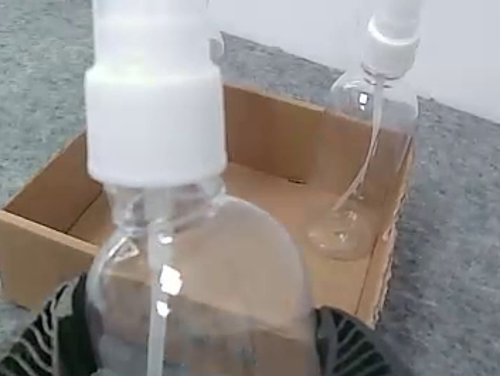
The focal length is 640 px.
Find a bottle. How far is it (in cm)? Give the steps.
Pixel: (368, 128)
Edges: (327, 103), (416, 127)
Span in pixels = √((416 − 327)² + (127 − 103)²) = 92 px
Real span ≈ 4.2 cm
Depth = focal length × real span / span in pixels = 640 × 4.2 / 92 = 29.2 cm
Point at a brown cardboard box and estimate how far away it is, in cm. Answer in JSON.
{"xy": [72, 199], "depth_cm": 32.2}
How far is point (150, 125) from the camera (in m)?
0.102
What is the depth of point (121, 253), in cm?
11.5
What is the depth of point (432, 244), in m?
0.353
